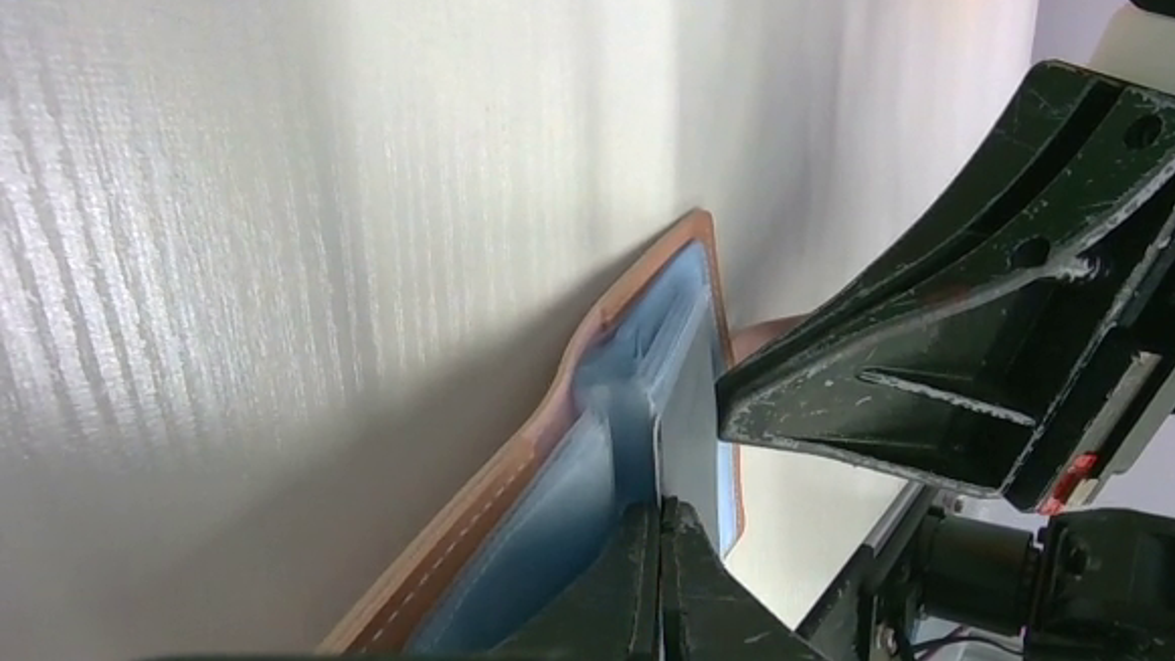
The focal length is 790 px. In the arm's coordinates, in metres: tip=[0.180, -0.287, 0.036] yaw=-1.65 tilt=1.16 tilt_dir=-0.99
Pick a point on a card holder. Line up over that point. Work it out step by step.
Card holder: pixel (577, 490)
Going straight down, the gripper lands at: (552, 497)
Error right in the image ≈ -0.020 m (measured in the arm's xy plane; from this camera angle, the point appears right of the landing spot)
Error up in the image ≈ 0.012 m
Image right, in the arm's axes = (cos(yaw), sin(yaw)) = (cos(-1.65), sin(-1.65)) = (-0.079, -0.997)
Image up, in the arm's axes = (-sin(yaw), cos(yaw)) = (0.997, -0.079)
Move = error right · image right + error up · image up = -0.020 · (-0.079, -0.997) + 0.012 · (0.997, -0.079) = (0.014, 0.019) m
Goal = tip + move = (0.180, -0.287) + (0.014, 0.019) = (0.194, -0.268) m
Distance to move = √(0.014² + 0.019²) = 0.024 m
Already lined up (within 0.02 m)? 0.024 ≥ 0.02, so no
